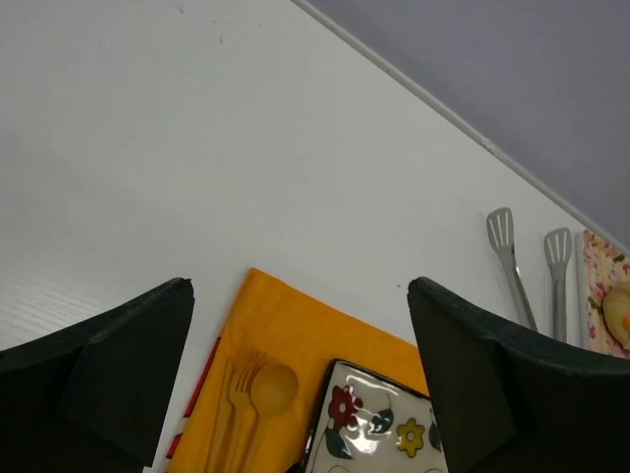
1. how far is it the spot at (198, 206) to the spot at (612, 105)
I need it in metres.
0.568 m
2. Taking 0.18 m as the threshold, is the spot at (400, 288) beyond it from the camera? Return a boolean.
true
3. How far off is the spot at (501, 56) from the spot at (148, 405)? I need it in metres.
0.596 m
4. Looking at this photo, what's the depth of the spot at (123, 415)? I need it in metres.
0.096 m
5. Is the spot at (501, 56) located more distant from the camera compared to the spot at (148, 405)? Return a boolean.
true
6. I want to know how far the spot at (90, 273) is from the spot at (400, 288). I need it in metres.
0.305 m
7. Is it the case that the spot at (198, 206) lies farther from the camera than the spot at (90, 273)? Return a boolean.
true
